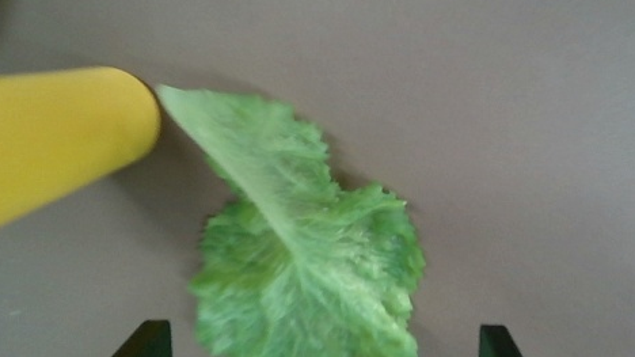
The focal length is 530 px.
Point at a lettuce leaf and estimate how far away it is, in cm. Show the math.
Position in the image: (304, 284)
Edge pixels: (201, 249), (405, 215)
Size in pixels = sqrt((405 - 201)^2 + (249 - 215)^2) = 207 px
Actual size: about 10.3 cm
Distance from the camera = focal length * actual size / size in pixels = 530 * 10.3 / 207 = 26.4 cm
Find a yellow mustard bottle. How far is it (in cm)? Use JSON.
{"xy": [15, 141], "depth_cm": 15.3}
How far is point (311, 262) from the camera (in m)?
0.240
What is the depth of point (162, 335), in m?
0.144
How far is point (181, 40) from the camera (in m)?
0.243
